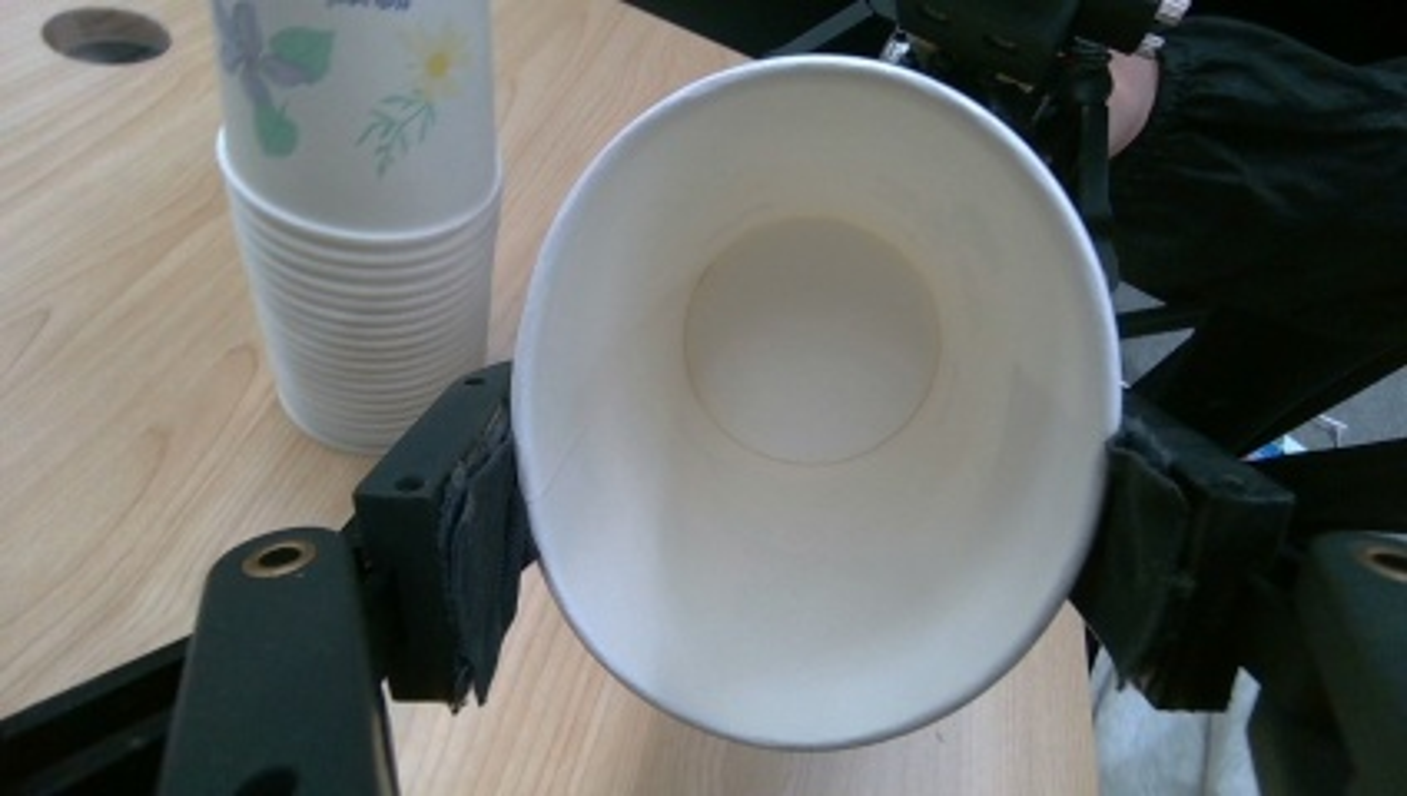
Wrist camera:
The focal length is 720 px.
Query: Is the width of the held cup above 100 mm? Return a boolean.
Result: false
